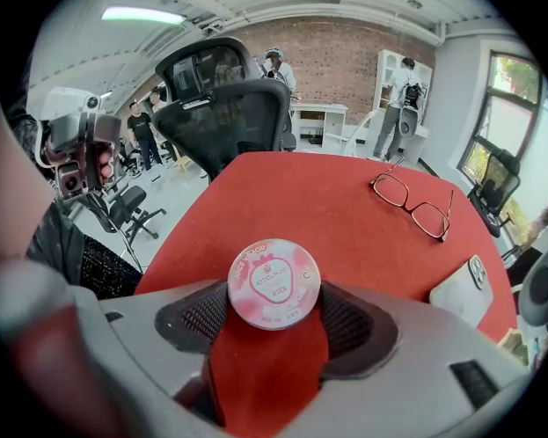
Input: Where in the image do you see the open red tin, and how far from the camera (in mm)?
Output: No open red tin in view
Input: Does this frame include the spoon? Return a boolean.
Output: False
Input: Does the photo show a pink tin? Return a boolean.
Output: True
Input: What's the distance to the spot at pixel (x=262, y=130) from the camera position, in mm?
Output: ~451 millimeters
